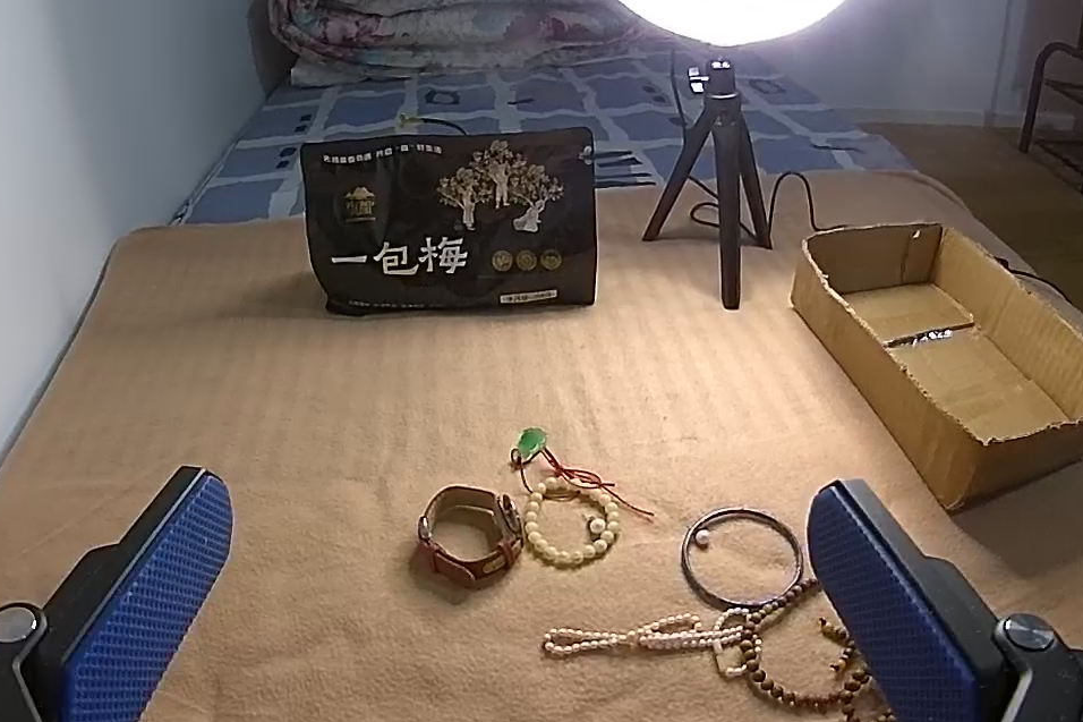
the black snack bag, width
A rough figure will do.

14 centimeters

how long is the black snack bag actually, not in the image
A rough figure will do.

My estimate is 23 centimeters.

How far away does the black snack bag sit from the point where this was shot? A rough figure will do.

Roughly 55 centimeters from the viewpoint.

